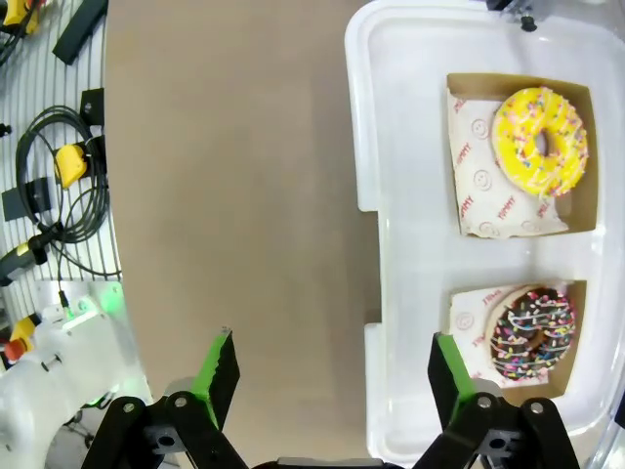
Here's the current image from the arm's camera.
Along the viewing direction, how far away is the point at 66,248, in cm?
50.9 cm.
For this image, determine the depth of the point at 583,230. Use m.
0.248 m.
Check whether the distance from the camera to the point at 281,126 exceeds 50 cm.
No.
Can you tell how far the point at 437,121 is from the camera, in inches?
10.7 in.
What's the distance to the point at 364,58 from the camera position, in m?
0.253 m.
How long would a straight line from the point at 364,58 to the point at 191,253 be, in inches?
9.2 in.
